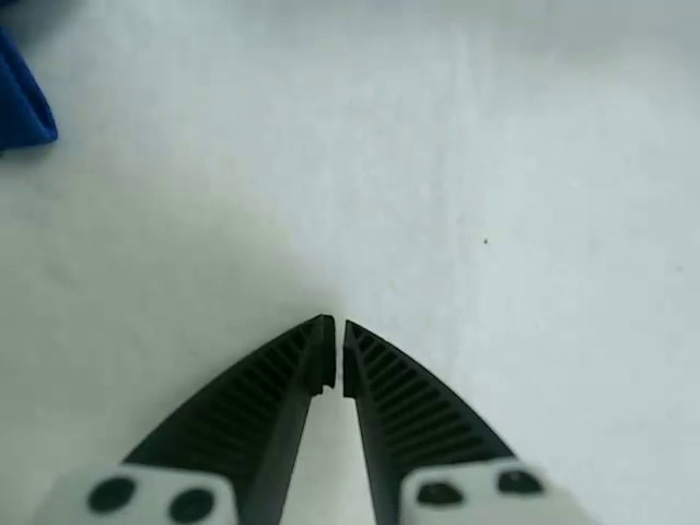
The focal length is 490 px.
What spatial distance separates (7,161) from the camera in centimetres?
11.6

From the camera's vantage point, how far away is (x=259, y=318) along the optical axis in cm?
12.7

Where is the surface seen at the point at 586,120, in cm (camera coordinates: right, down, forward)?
(6.1, -3.8, 13.4)

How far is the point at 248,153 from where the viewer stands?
4.84 inches

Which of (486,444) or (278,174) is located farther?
(278,174)

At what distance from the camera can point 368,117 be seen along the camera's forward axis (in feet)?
0.413

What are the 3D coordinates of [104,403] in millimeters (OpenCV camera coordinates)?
(-64, 35, 123)

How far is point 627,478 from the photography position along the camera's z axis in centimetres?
14.6

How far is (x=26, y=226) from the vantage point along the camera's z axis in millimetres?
117

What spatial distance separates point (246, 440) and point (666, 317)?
0.402 feet

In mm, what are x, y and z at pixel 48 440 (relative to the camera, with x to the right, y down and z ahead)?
(-77, 44, 122)

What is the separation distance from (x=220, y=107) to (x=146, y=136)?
19mm

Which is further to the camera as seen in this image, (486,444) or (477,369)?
(477,369)

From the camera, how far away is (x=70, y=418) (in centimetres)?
12.3

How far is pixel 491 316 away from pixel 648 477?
71mm

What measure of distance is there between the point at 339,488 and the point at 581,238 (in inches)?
3.74

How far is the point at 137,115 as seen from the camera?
0.119m

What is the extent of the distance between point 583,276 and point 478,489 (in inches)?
3.28

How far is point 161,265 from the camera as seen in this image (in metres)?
0.122

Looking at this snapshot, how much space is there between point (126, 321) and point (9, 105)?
54 mm

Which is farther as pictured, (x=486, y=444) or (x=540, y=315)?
(x=540, y=315)
